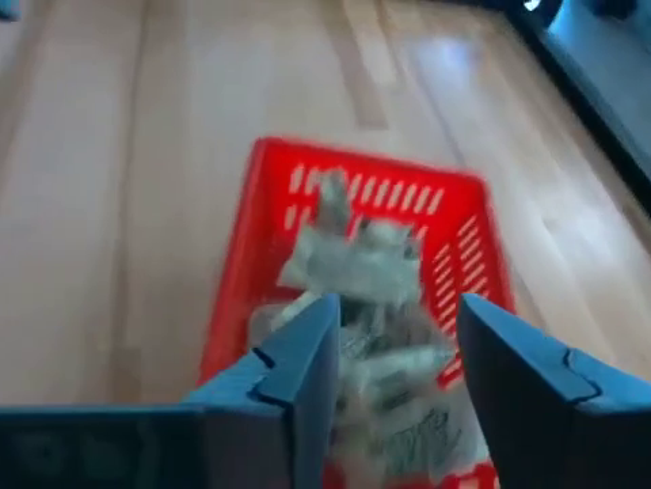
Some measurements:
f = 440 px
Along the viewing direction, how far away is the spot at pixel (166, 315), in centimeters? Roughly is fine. ~21 centimetres
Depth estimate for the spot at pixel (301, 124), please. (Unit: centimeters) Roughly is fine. ~30 centimetres
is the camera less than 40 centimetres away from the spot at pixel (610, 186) yes
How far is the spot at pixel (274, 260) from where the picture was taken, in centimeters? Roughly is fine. ~23 centimetres
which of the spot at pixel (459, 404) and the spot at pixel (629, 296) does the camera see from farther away the spot at pixel (629, 296)
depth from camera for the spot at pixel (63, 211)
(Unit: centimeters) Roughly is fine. ~23 centimetres
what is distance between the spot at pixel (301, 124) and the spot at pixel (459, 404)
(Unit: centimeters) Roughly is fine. ~20 centimetres
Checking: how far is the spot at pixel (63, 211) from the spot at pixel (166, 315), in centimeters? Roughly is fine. ~8 centimetres
